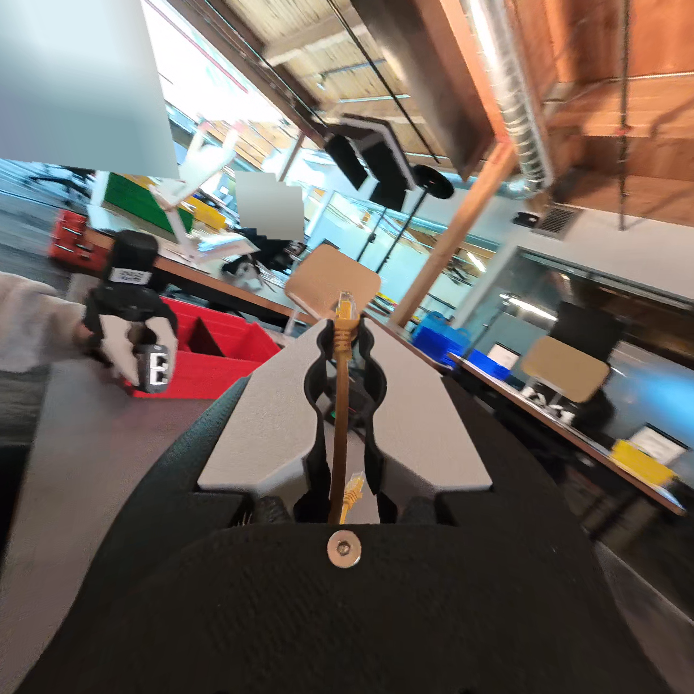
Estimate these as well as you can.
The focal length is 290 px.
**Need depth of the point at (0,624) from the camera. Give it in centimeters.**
21.2 cm

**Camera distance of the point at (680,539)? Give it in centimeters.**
259.9 cm

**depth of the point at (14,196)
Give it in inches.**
102.5 in

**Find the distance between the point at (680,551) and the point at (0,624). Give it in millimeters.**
4305 mm

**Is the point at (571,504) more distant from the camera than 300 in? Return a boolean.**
false

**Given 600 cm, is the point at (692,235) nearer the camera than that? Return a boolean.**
true

